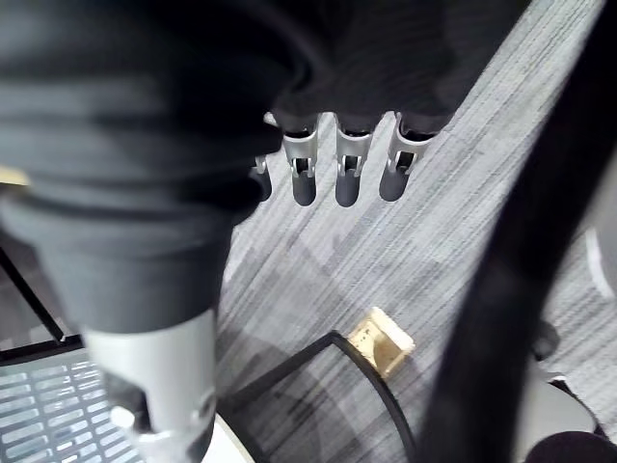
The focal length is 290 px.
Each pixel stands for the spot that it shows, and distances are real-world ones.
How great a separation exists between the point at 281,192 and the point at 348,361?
0.442 meters

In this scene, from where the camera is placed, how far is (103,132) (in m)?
0.044

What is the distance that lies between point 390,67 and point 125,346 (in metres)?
0.090

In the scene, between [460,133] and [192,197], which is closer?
[192,197]

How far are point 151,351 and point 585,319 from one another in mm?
661

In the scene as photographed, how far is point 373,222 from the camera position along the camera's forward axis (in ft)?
2.100

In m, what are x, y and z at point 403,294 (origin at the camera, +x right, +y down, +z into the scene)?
(0.216, 0.110, 0.617)

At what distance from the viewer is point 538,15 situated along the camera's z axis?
0.496 meters

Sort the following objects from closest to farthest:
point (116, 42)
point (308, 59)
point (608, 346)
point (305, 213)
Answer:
1. point (116, 42)
2. point (308, 59)
3. point (608, 346)
4. point (305, 213)

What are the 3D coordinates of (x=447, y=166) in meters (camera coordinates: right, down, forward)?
(0.288, -0.150, 0.573)

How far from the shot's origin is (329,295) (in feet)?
2.269

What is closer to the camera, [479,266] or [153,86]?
[153,86]

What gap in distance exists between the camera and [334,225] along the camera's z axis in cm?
68.3

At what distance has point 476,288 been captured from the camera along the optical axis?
0.550 metres

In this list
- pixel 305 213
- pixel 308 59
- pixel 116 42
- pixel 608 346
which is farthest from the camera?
pixel 305 213

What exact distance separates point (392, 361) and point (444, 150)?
0.444 metres

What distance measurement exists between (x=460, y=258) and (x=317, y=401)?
466mm

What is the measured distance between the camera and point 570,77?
484mm

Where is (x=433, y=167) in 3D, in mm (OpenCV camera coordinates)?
(264, -151, 584)

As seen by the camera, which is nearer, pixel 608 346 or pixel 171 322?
pixel 171 322

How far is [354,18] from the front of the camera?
60 mm

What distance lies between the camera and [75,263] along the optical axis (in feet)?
0.173

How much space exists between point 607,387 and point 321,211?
598mm
